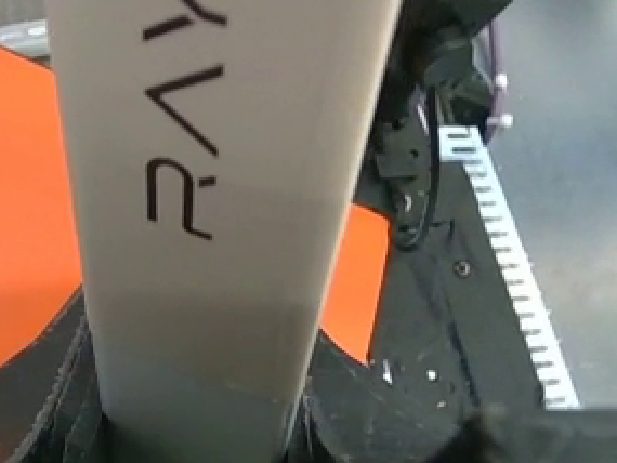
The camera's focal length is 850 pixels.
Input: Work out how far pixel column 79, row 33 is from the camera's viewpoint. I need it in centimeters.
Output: 6.0 centimeters or so.
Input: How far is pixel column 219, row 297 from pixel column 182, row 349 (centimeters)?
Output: Roughly 1.0 centimeters.
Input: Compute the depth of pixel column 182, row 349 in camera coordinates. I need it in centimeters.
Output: It's roughly 8.7 centimeters from the lens.
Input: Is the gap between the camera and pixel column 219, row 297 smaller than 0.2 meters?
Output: Yes
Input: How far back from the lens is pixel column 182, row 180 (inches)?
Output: The camera is 2.7 inches from pixel column 182, row 180.
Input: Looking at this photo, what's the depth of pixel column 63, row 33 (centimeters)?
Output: 6.0 centimeters.
